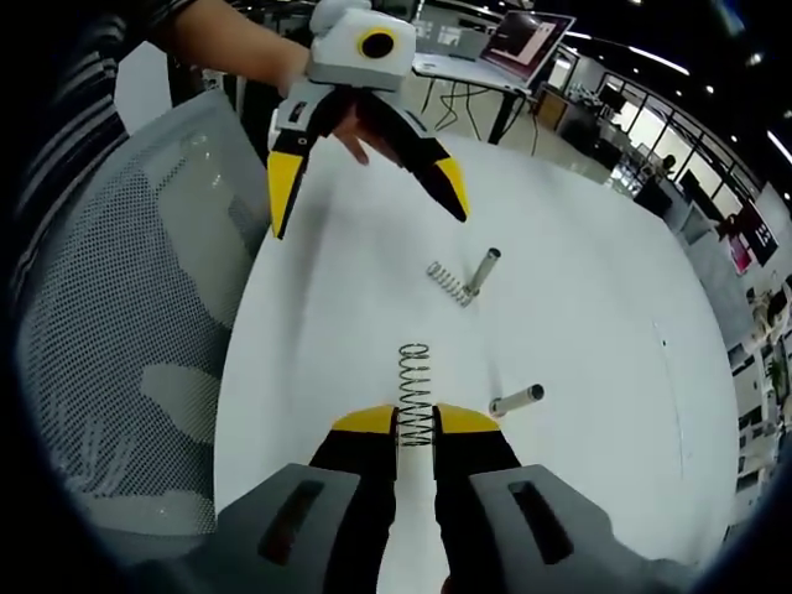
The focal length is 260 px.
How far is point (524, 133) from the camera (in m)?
3.182
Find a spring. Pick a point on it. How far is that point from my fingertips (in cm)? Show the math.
Where the fingertips would meet: pixel (414, 413), depth ≈ 12.5 cm
Spring: pixel (449, 284), depth ≈ 25.2 cm
Forward = object depth - fingertip depth = 25.2 - 12.5 = 12.7 cm
Right of the fingertips ≈ 3.8 cm
Down from the fingertips ≈ -7.1 cm
Total distance = √(forward² + right² + down²) = √(12.7² + 3.8² + (-7.1)²) = 15.0 cm
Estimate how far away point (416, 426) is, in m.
0.113
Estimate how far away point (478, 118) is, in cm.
258.3
